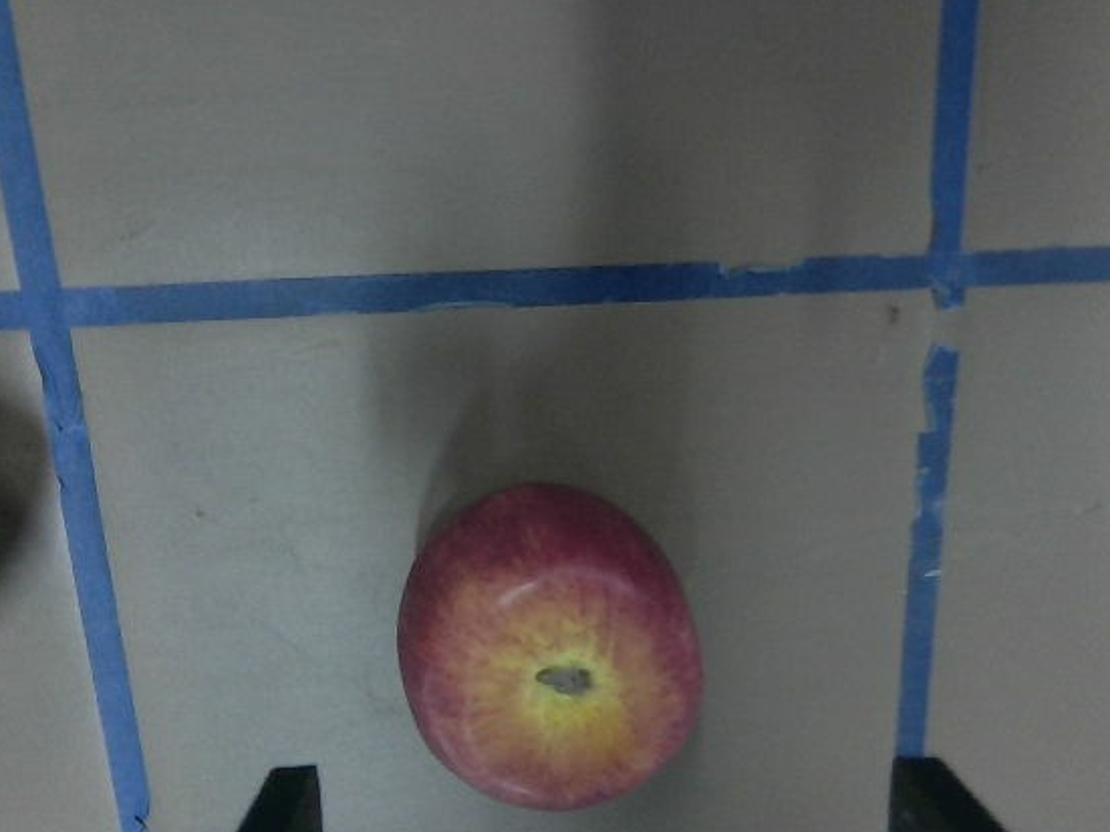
Input: teleop here, will the red apple fit between the pads at 3 centimeters open?
Output: No.
Input: What's the range from the camera to the red apple? A rough figure will do. Reply in plain English.
Output: 21 centimeters or so.
